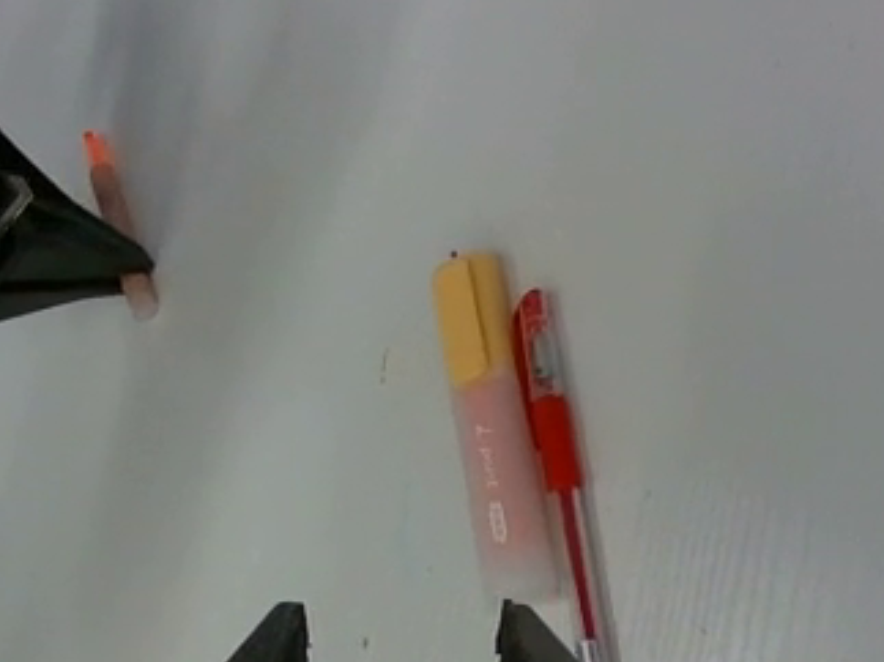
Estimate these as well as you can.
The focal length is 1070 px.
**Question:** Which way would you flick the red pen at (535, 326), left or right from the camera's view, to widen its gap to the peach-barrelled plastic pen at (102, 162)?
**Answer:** right

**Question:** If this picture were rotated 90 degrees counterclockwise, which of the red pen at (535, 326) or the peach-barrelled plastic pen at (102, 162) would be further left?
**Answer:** the peach-barrelled plastic pen

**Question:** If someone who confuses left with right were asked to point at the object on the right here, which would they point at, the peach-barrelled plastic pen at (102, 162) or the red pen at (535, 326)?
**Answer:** the peach-barrelled plastic pen

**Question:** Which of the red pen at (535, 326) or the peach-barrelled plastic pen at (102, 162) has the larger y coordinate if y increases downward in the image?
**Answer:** the red pen

